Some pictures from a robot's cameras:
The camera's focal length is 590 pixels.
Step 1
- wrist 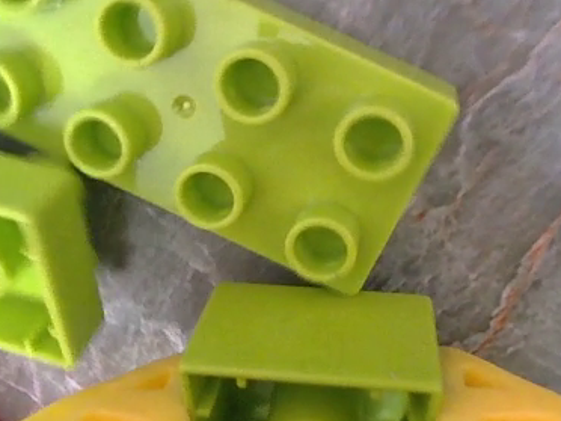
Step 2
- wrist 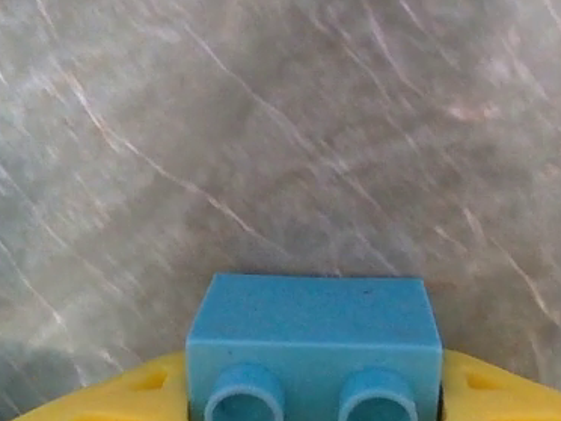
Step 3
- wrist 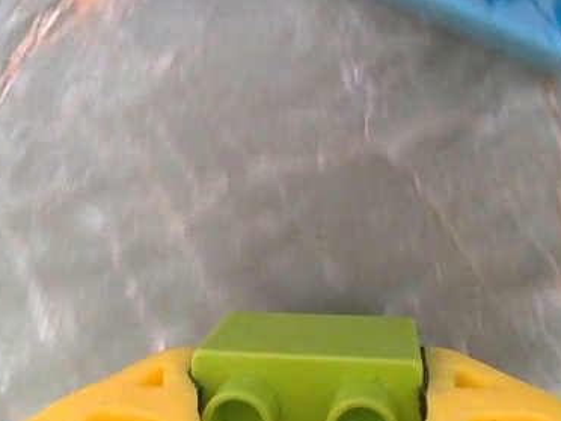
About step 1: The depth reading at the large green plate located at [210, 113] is 7.7 cm.
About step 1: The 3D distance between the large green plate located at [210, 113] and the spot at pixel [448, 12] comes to 3.4 cm.
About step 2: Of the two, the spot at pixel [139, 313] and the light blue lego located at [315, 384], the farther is the spot at pixel [139, 313].
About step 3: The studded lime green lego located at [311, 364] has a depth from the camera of 7.9 cm.
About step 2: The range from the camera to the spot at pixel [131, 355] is 10.3 cm.
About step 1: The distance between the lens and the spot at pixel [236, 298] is 8.8 cm.
